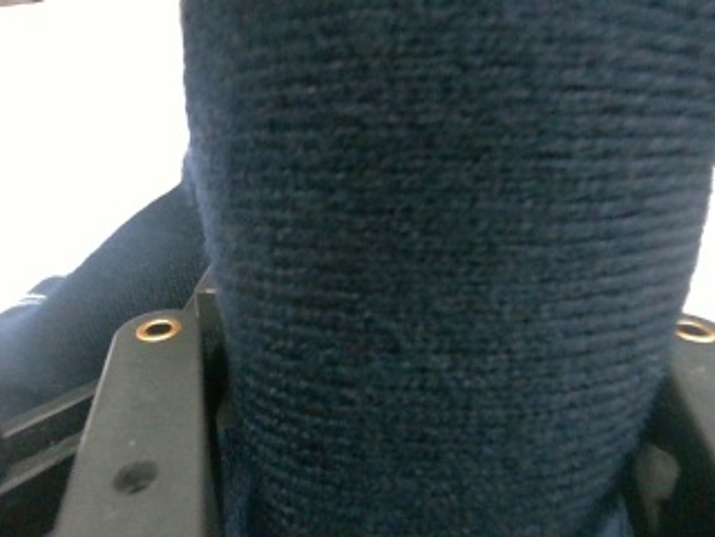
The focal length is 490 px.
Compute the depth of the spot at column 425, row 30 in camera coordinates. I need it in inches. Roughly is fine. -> around 2 inches
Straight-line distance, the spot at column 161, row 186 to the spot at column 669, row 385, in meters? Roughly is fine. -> around 0.24 meters
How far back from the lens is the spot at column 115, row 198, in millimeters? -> around 232 millimeters
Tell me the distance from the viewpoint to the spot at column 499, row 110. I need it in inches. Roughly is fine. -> around 2 inches
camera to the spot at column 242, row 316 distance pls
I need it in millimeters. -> around 65 millimeters
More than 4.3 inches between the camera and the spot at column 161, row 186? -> yes
